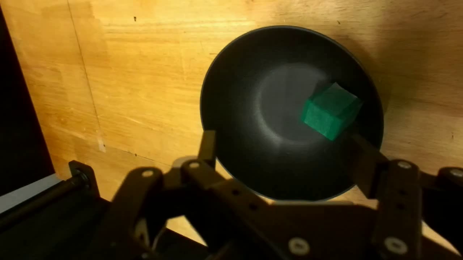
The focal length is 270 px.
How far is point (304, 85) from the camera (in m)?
0.282
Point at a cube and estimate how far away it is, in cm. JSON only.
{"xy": [331, 111], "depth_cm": 22.2}
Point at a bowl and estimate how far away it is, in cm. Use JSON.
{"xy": [234, 94], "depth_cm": 30.1}
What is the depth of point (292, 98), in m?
0.293
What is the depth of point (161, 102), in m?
0.400
